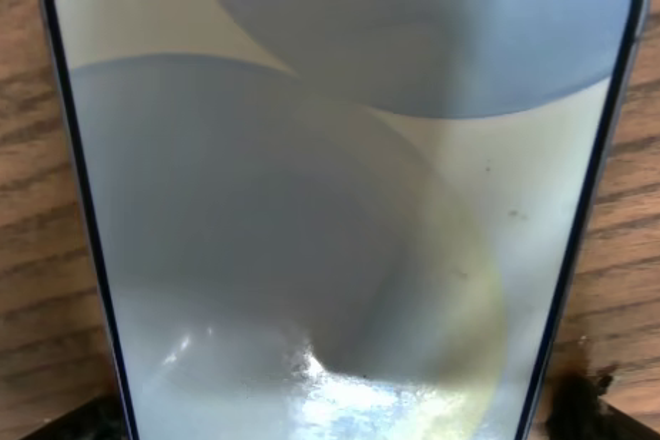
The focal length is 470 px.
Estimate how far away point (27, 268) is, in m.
0.08
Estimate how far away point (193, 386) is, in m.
0.08
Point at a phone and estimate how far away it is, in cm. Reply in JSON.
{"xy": [339, 150], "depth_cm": 6.5}
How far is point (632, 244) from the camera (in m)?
0.08
